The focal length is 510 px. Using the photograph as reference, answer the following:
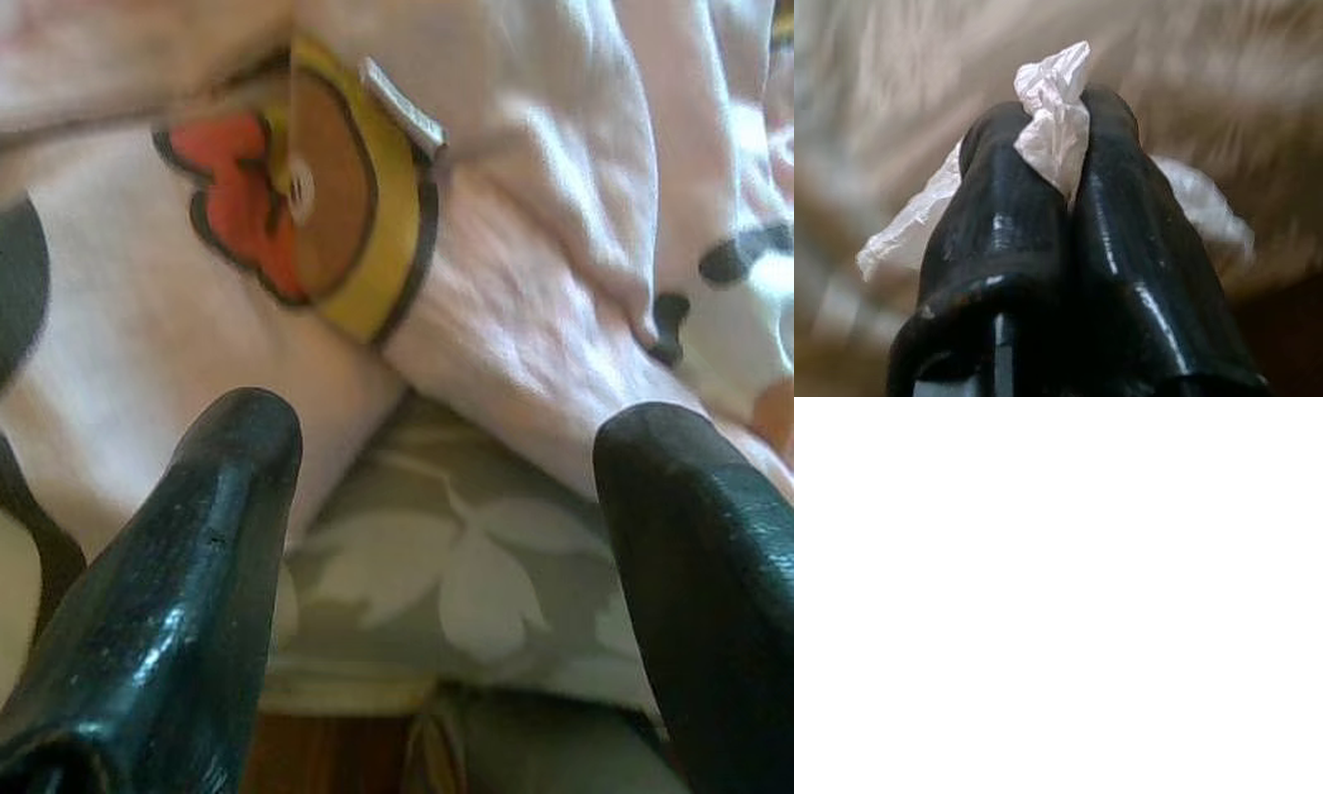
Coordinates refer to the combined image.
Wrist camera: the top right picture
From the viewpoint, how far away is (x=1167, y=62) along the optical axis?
6.97 inches

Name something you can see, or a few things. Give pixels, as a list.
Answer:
- crumpled white wrapper (1056, 109)

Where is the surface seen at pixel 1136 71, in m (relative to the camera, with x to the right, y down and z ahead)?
(0.027, -0.045, 0.177)

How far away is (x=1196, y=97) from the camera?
17.9cm

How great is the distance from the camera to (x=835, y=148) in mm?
181

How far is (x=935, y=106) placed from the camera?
17.9 cm

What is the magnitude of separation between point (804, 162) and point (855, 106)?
27 mm

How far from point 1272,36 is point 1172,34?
0.115 feet

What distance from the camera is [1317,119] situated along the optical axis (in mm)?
190

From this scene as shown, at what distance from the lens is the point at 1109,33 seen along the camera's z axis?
0.177 metres

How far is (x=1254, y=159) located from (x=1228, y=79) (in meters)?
0.034

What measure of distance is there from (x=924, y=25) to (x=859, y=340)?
118 millimetres

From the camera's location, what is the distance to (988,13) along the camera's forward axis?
184mm

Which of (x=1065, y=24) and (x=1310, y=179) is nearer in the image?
(x=1065, y=24)

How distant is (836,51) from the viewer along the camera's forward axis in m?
0.191

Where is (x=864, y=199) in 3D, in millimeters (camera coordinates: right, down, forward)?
(-69, 0, 178)

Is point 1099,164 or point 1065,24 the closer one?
point 1099,164
